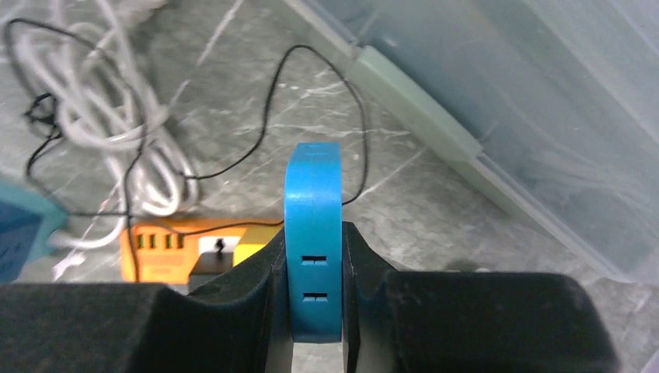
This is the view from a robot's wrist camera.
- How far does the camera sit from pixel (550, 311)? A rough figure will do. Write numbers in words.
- three centimetres
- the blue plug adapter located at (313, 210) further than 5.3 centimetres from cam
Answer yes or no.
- yes
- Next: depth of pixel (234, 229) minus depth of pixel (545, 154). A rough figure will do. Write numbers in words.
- eleven centimetres
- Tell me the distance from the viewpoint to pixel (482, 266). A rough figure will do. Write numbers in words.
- thirty-five centimetres
